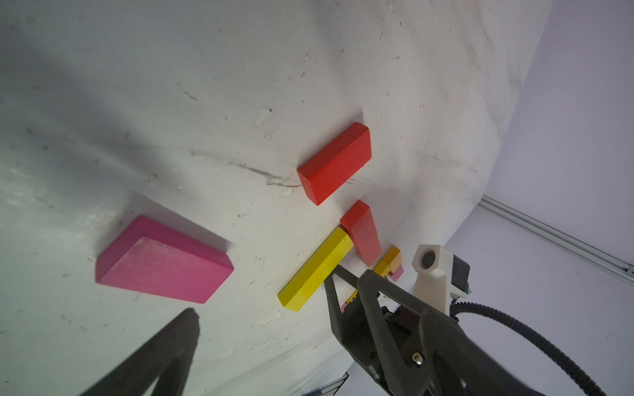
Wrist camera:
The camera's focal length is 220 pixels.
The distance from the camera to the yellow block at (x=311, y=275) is 21.4 cm.
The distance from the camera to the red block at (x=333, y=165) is 15.8 cm.
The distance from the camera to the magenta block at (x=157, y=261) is 10.7 cm.
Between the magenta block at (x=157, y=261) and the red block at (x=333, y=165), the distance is 11.4 cm.
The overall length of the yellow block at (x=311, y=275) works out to 8.7 cm.
